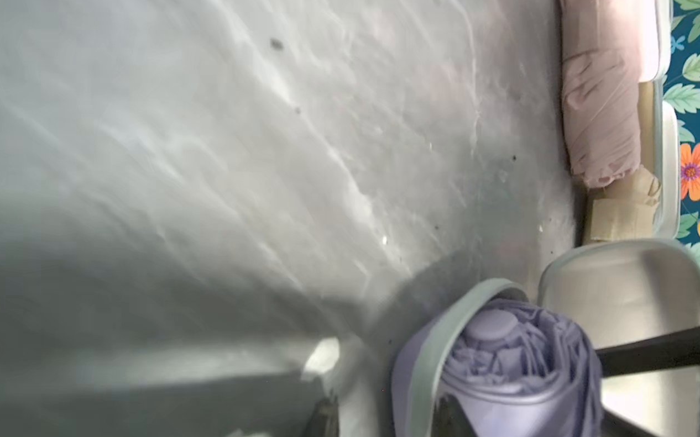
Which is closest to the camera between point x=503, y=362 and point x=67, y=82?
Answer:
Point x=67, y=82.
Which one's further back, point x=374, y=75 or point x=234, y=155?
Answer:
Point x=374, y=75.
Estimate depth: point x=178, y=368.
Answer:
Approximately 7.8 centimeters.
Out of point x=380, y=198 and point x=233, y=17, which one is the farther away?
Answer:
Point x=380, y=198.
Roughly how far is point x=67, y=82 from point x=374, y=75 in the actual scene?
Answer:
Approximately 7.7 centimeters.
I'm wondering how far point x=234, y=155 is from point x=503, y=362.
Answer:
Approximately 8.6 centimeters.
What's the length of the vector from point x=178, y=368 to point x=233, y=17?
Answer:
Approximately 7.0 centimeters.
